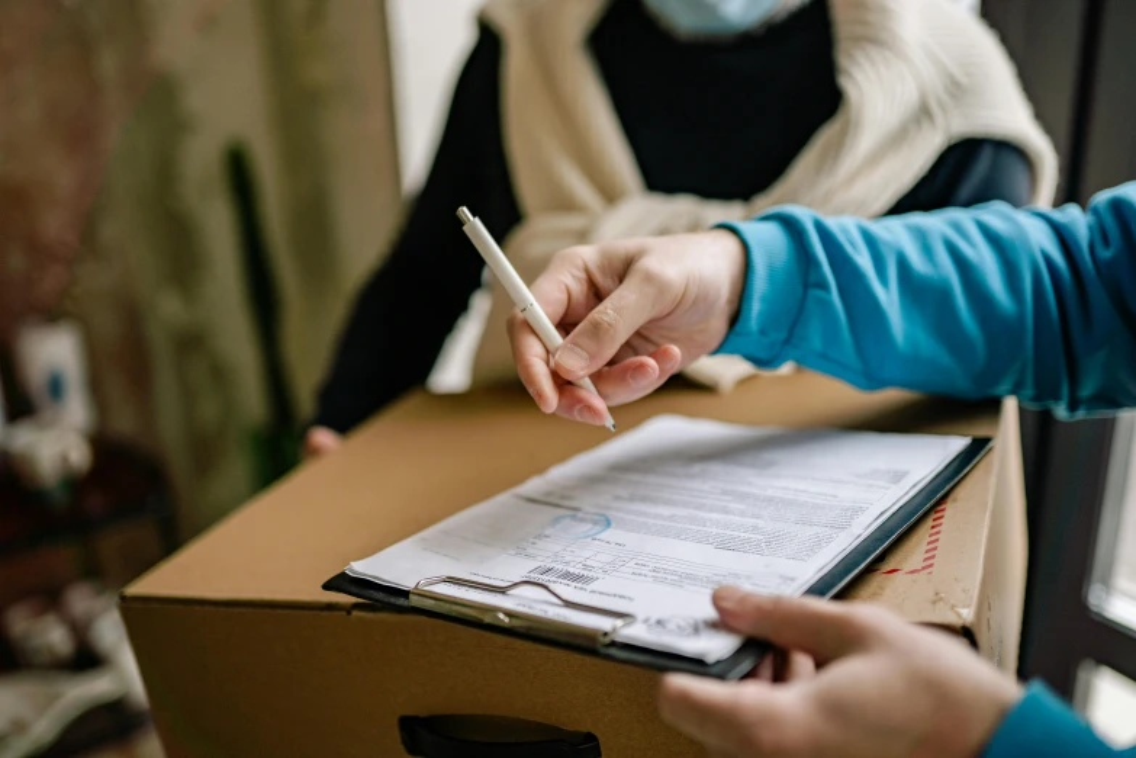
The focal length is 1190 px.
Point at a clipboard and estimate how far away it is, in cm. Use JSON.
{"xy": [637, 652], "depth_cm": 51.5}
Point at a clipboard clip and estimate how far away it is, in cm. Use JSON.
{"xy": [515, 617], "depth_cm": 54.5}
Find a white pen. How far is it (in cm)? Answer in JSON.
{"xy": [518, 291], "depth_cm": 67.1}
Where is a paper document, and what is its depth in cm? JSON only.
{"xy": [675, 524], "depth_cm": 62.5}
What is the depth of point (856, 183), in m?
0.893
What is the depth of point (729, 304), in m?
0.751
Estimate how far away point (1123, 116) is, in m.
1.005
